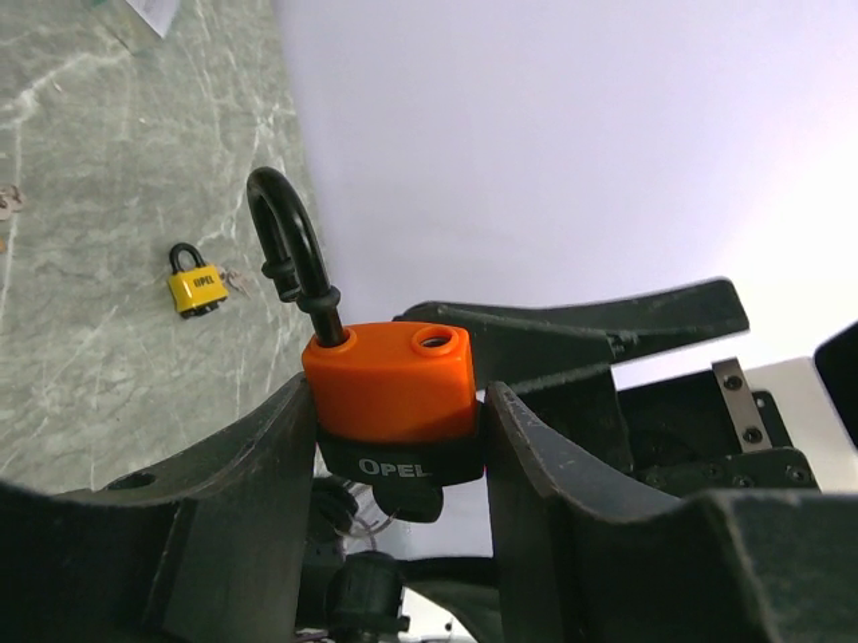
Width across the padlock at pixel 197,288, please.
4.5 centimeters
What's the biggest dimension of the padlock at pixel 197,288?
7.1 centimeters
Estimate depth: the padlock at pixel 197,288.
49.2 centimeters
